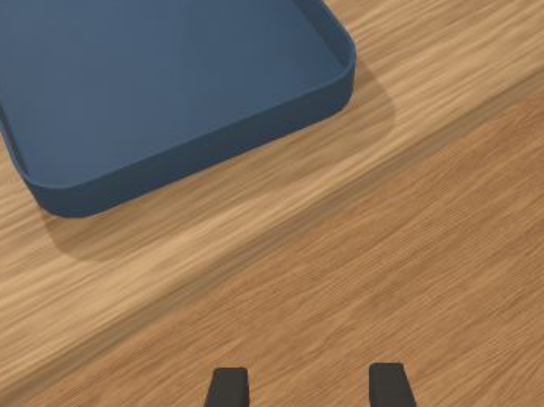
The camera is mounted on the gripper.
Q: What's the left-right, up-down, front-back correction to get the jaws on the tray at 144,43?
A: left 10.0 centimeters, then up 0.6 centimeters, then forward 35.2 centimeters
Q: Check whether the spot at 65,153 lies right of the TCP. Yes or no?
A: no
Q: Teleop check — nudging the hand 15 centimeters forward, would it still be short of the spot at 65,153? Yes or no?
A: yes
